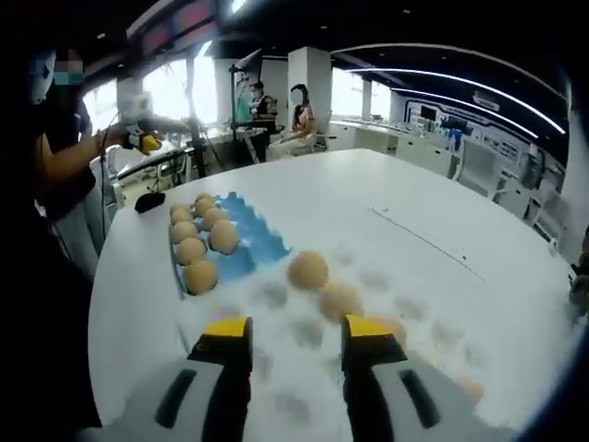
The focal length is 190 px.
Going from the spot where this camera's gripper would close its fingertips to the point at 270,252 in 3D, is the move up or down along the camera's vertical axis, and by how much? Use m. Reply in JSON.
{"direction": "up", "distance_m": 0.022}

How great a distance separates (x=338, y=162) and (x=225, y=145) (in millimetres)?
1708

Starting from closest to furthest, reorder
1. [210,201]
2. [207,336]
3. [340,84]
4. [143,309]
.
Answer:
[207,336] → [143,309] → [210,201] → [340,84]

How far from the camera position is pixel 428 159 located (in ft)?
6.341

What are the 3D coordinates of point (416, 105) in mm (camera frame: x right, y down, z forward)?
(4134, -4221, 4803)

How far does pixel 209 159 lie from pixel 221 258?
2296 mm

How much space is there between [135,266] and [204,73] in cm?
461.9

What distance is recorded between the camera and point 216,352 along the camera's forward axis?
0.068 meters

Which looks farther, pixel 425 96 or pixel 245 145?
pixel 425 96

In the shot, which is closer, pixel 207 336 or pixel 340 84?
pixel 207 336

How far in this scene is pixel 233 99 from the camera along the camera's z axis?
56.25 inches

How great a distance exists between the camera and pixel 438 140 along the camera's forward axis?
1.810m

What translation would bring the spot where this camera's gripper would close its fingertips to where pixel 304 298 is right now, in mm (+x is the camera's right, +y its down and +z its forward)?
(-5, 14, 51)

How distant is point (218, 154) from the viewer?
2.010 m

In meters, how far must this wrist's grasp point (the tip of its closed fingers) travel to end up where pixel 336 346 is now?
0.050

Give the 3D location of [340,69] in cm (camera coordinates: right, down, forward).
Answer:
(128.1, -473.0, 429.9)

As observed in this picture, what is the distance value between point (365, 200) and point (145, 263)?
46.6 centimetres

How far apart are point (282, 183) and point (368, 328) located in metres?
0.463

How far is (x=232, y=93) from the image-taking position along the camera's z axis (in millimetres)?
1408

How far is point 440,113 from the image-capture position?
4396mm

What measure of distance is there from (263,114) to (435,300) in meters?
2.635

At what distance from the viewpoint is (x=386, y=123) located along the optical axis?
487.6 cm

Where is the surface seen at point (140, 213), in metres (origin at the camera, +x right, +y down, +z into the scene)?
(-0.423, -0.037, 0.396)

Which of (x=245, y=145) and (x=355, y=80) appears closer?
(x=245, y=145)

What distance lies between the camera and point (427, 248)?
283 millimetres

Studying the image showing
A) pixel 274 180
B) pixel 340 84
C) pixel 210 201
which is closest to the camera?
pixel 210 201

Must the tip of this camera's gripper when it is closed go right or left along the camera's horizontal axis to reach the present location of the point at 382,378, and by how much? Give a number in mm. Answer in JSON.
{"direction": "right", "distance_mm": 18}
